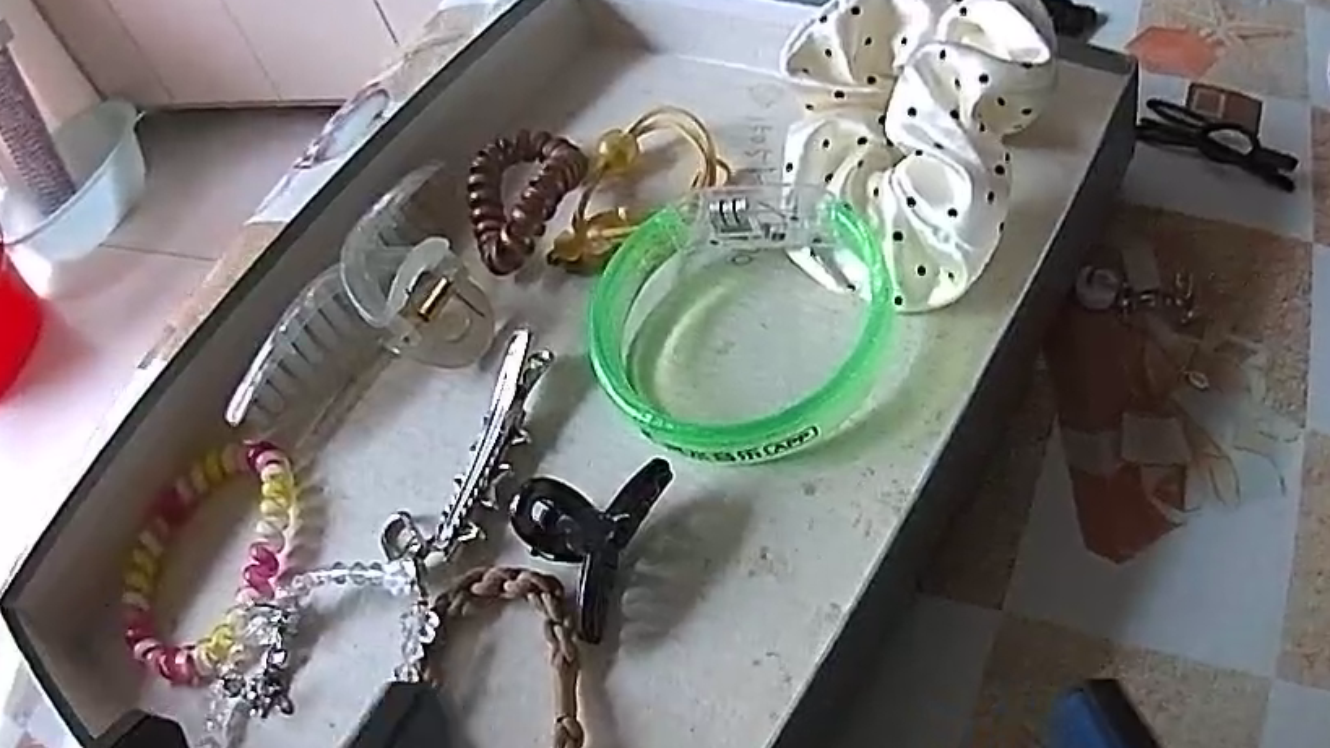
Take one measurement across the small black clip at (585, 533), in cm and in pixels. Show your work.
True size ~ 2.6 cm
Endpoints: (514, 503), (625, 551)
Size in the image = sqrt((625 - 514)**2 + (551 - 503)**2) = 121 px
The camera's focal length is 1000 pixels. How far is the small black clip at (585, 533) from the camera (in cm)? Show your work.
Distance from the camera = focal length * true size / size in the image = 1000 * 2.6 / 121 = 21.5 cm
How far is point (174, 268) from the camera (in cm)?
128.2
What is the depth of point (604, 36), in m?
0.345
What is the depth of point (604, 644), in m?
0.219
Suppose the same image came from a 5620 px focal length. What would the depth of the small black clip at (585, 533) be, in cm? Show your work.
Distance from the camera = focal length * true size / size in the image = 5620 * 2.6 / 121 = 120.8 cm
